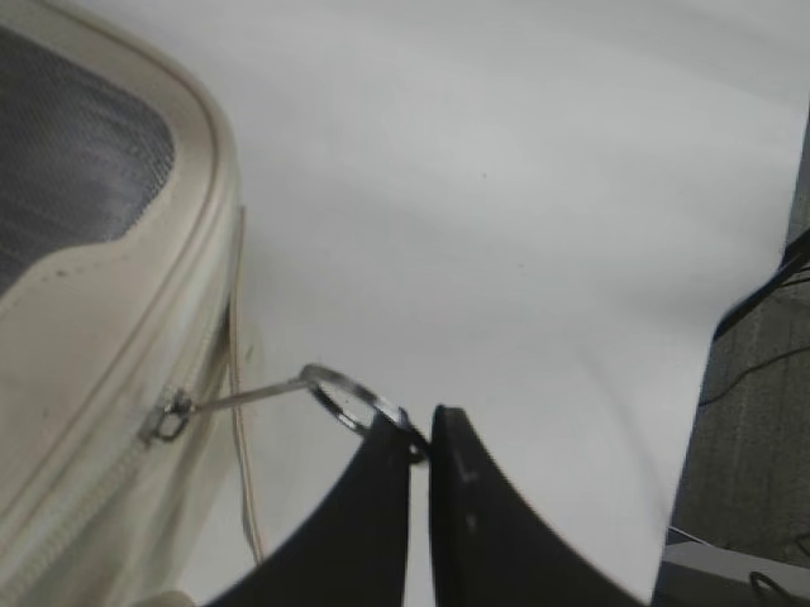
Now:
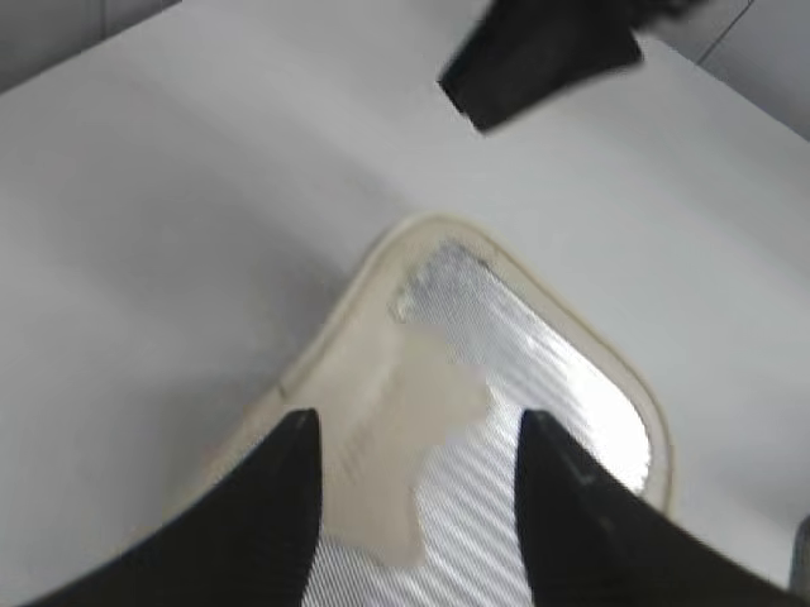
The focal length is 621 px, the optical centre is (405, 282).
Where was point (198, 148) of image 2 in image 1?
out of view
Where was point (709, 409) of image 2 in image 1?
[604, 211]
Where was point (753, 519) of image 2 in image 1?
[677, 340]
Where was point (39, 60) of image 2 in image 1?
out of view
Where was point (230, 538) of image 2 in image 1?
on the gripper
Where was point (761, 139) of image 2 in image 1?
out of view
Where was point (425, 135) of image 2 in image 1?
out of view
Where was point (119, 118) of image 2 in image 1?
out of view
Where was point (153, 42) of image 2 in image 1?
out of view
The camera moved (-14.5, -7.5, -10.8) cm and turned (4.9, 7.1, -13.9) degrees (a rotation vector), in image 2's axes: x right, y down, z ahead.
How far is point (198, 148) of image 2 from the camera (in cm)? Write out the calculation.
Match in image 1: out of view, so can't triangulate
Depth by eye ≈ 40.1 cm
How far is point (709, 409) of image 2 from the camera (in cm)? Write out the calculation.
Match in image 1: (604, 211)
Lens distortion: small
Corrected for the turn = (604, 211) rotated by (-4.9, -7.1, 13.9) degrees = (527, 304)
Parallax in x = 527 - 709 = -182 px
Pixels from centre = 527 - 405 = 122 px
Depth = (focal length · move right - pixels from centre · move ahead) / parallax = (621 · (-14.5) - 122 · (-10.8)) / (-182) = (-9004.5 - (-1317.6)) / (-182) = -7686.9 / (-182) = 42.2 cm
